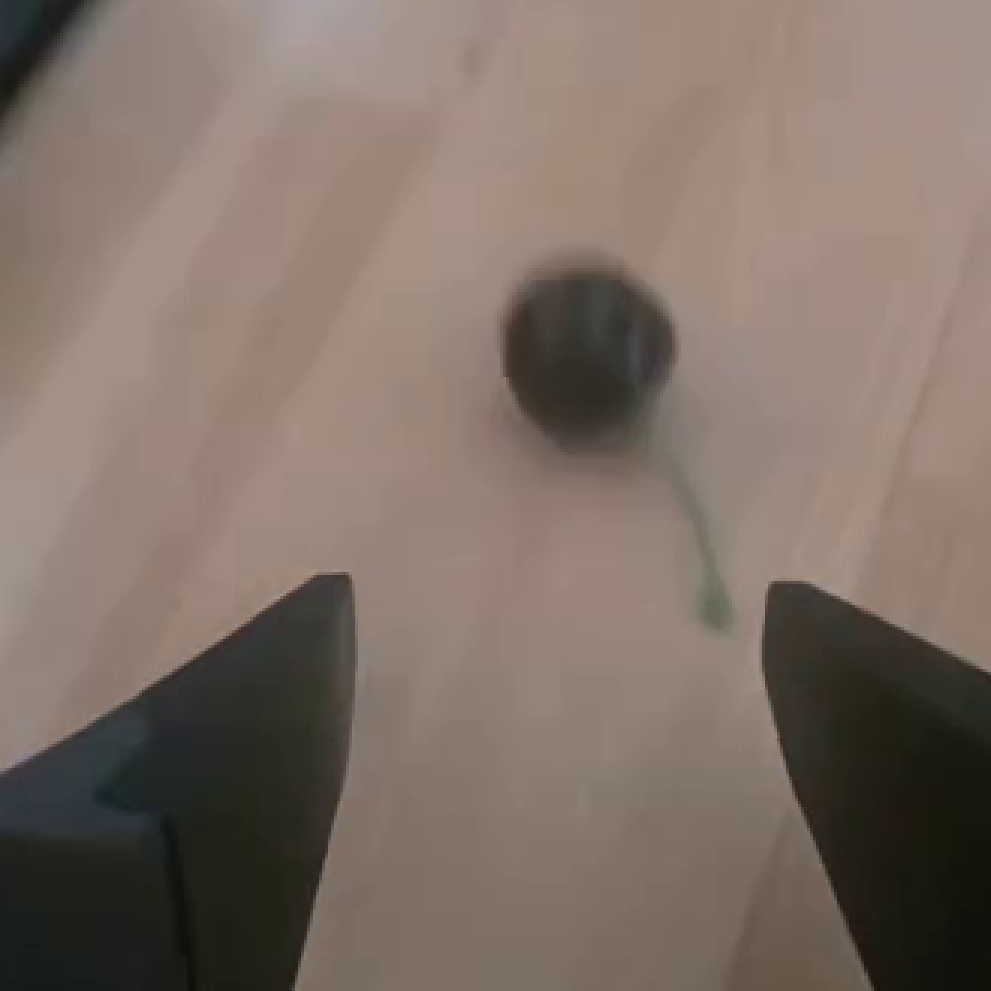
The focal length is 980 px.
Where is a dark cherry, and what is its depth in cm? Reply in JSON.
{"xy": [585, 329], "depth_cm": 14.4}
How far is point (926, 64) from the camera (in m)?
0.18
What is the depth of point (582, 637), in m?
0.14
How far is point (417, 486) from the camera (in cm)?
16.0
